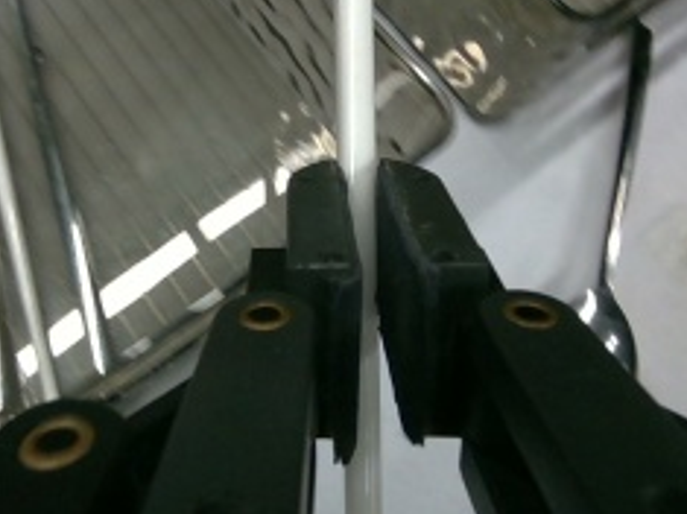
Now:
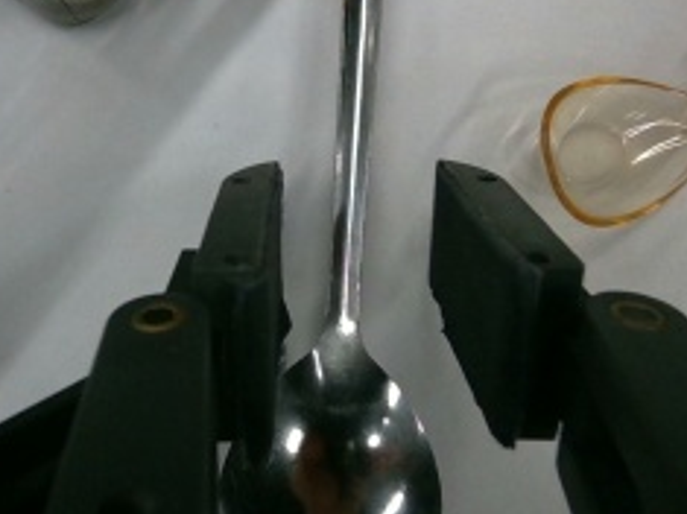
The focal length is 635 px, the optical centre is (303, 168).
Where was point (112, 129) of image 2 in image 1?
[492, 177]
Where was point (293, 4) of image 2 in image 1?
[584, 146]
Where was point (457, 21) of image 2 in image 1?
[662, 176]
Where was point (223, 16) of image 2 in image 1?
[551, 141]
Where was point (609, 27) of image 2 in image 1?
out of view
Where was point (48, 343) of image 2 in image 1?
hidden
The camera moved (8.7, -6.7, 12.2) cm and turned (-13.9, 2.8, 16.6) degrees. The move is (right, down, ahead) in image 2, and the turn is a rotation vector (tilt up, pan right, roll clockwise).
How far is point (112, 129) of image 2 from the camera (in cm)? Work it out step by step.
In image 1: (492, 177)
Lens distortion: small
Without the rotation = (492, 177) rotated by (13.9, -2.8, -16.6) degrees = (437, -29)
Parallax in x = 437 - 112 = 325 px
Pixels from centre = 437 - 303 = 134 px
Depth = (focal length × move right - pixels from centre × move ahead) / parallax = (635 × 8.7 - 134 × 12.2) / 325 = (5524.5 - 1634.8) / 325 = 3889.7 / 325 = 12.0 cm
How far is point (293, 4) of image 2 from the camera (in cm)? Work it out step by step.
In image 1: (584, 146)
Lens distortion: small
Without the rotation = (584, 146) rotated by (13.9, -2.8, -16.6) degrees = (521, -88)
Parallax in x = 521 - 293 = 228 px
Pixels from centre = 521 - 303 = 218 px
Depth = (focal length × move right - pixels from centre × move ahead) / parallax = (635 × 8.7 - 218 × 12.2) / 228 = (5524.5 - 2659.6) / 228 = 2864.9 / 228 = 12.6 cm
